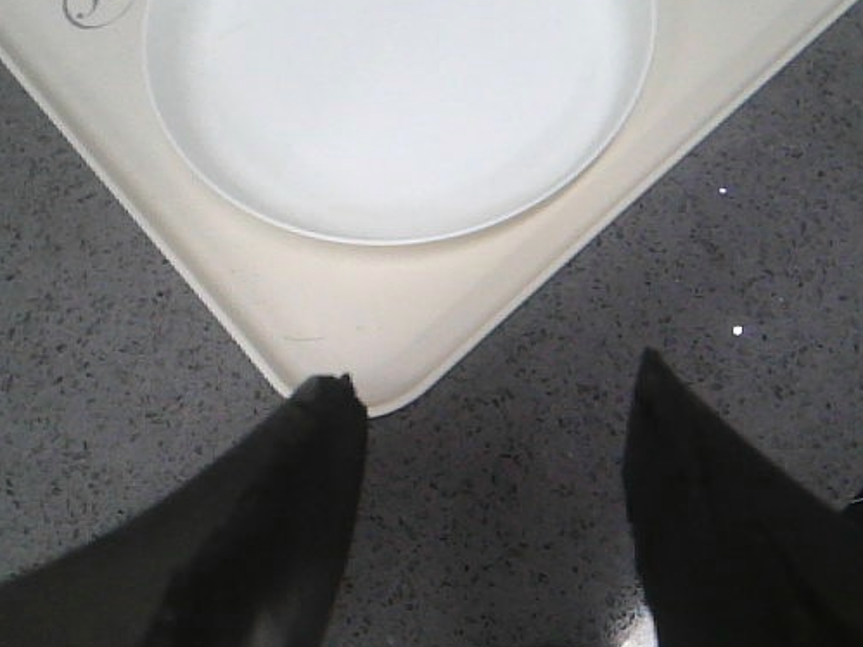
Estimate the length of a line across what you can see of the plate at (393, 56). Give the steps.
Physical size ≈ 18.0 cm
Opposite edges: (144, 55), (651, 55)
Size in pixels = 651 - 144 = 507 px
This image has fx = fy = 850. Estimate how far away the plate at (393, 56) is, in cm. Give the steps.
Distance from the camera = focal length × physical size / size in pixels = 850 × 18.0 / 507 = 30.2 cm
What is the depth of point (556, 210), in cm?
29.5
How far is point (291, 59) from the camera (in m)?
0.322
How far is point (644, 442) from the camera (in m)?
0.112
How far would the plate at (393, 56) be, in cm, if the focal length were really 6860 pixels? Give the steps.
Distance from the camera = focal length × physical size / size in pixels = 6860 × 18.0 / 507 = 243.6 cm
